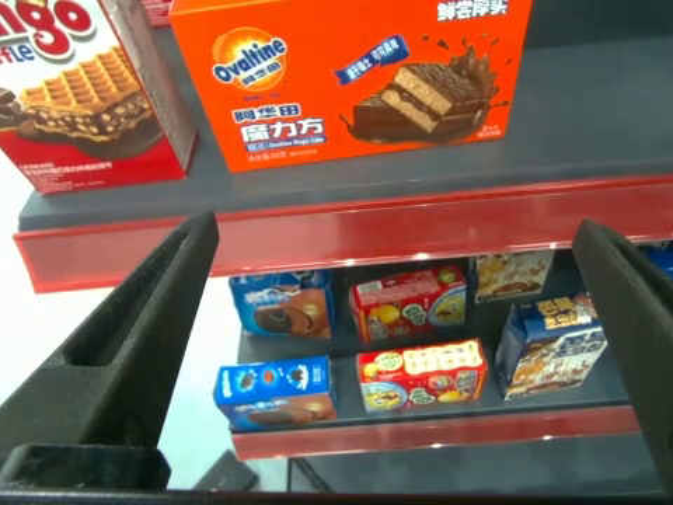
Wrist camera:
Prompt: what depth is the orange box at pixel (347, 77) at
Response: around 8.3 inches

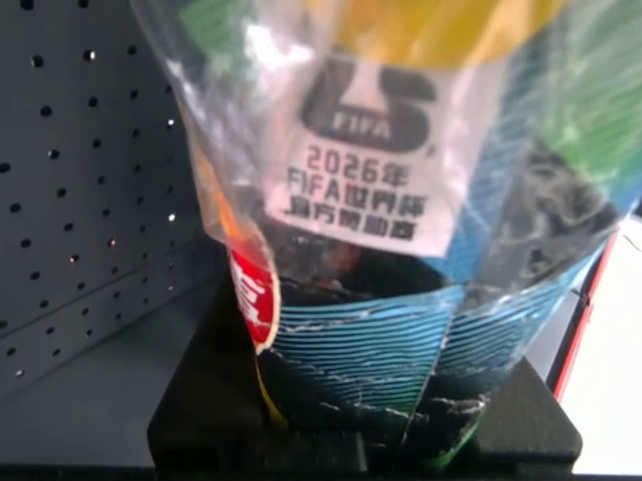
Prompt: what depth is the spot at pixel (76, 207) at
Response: around 10.1 inches

